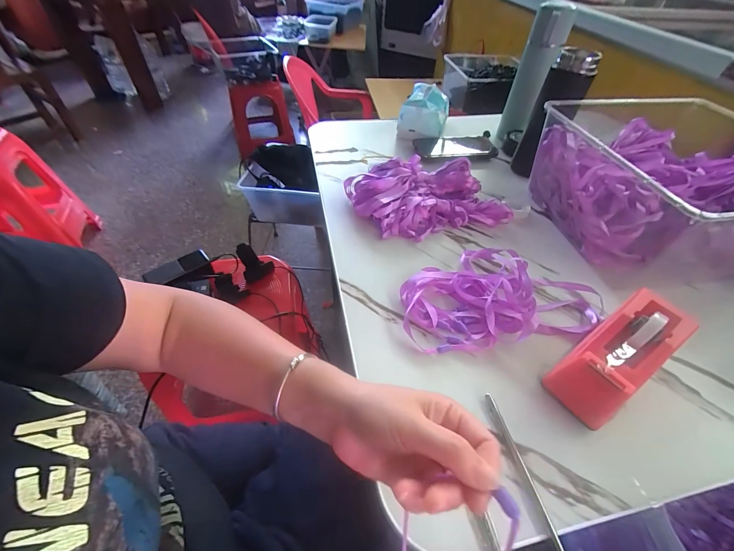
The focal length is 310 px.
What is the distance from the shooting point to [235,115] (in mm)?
1738

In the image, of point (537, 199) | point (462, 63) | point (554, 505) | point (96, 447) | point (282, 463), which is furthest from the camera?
point (462, 63)

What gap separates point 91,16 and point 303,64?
62.51 inches

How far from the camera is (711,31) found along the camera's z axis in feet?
3.74

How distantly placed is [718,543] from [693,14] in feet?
5.26

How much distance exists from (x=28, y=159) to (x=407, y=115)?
4.576 ft

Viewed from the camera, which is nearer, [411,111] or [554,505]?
[554,505]

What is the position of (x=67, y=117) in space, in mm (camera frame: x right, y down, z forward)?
(-1750, -920, 1841)

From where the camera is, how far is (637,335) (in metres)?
0.30

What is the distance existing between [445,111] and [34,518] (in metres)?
0.87

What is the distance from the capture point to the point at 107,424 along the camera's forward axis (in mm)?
200

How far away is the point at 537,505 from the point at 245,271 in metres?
0.65

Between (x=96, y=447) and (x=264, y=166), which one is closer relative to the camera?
(x=96, y=447)

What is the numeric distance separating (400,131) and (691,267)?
548 millimetres

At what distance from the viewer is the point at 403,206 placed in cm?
48.5

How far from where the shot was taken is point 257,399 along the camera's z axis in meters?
0.26

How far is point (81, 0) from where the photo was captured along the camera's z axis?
175.7cm

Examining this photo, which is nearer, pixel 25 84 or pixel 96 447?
pixel 96 447

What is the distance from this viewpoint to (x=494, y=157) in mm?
656

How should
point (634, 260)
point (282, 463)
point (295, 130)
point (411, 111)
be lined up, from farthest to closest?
point (295, 130)
point (411, 111)
point (634, 260)
point (282, 463)

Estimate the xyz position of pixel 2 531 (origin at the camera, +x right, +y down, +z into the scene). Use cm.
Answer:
(-17.0, 12.0, 14.7)

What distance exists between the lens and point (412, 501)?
17.8 cm

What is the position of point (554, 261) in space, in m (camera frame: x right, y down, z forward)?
(0.293, -0.022, 0.491)
